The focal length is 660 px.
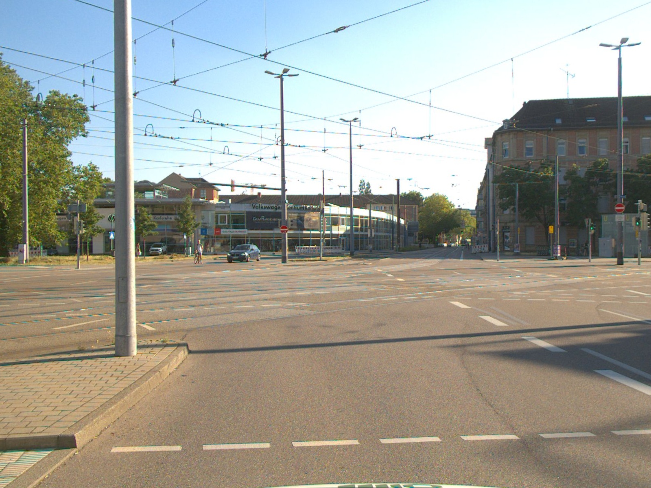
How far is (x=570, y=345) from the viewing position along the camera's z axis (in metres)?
10.5

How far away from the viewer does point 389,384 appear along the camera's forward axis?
7.44 meters

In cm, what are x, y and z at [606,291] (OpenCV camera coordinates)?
(909, 146, 2086)

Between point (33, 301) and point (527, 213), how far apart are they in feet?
223

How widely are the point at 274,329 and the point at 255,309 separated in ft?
11.6

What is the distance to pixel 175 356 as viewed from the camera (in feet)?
27.8

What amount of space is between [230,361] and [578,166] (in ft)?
239

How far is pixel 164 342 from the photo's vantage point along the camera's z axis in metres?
9.50

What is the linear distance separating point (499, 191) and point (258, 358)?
71.8 m

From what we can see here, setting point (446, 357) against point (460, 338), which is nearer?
point (446, 357)

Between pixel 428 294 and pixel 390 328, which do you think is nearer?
pixel 390 328

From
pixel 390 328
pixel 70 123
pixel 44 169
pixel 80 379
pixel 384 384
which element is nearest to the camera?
pixel 80 379

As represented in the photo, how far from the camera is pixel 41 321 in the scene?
44.6 ft

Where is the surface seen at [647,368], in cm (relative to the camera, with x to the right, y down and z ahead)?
(431, 159, 864)

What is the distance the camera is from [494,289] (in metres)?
21.3

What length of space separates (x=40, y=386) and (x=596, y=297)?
1618cm

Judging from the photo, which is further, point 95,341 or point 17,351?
point 95,341

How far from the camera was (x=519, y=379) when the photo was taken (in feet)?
25.6

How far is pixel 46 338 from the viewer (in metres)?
11.0

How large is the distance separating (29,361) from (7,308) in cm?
938

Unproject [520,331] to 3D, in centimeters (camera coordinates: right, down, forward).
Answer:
(362, 155, 1207)

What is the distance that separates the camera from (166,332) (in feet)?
37.8

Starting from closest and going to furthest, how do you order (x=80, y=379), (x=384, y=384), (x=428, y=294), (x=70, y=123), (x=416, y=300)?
(x=80, y=379)
(x=384, y=384)
(x=416, y=300)
(x=428, y=294)
(x=70, y=123)
